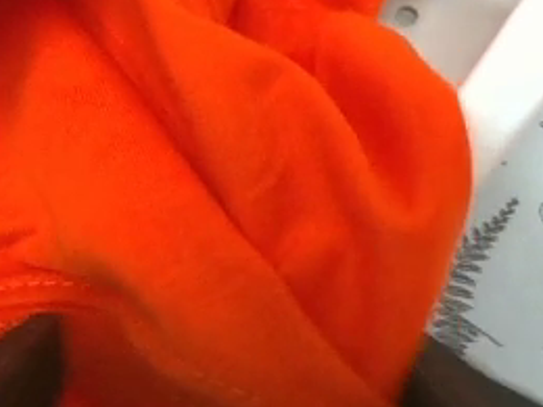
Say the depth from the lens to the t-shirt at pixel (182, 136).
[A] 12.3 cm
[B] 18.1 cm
[A]

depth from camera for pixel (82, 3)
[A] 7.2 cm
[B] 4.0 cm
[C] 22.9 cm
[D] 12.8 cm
[D]

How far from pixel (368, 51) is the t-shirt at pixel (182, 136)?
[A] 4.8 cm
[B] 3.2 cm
[B]

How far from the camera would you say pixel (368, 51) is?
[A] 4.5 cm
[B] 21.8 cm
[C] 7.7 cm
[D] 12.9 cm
[D]

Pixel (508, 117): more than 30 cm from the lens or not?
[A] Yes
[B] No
[B]

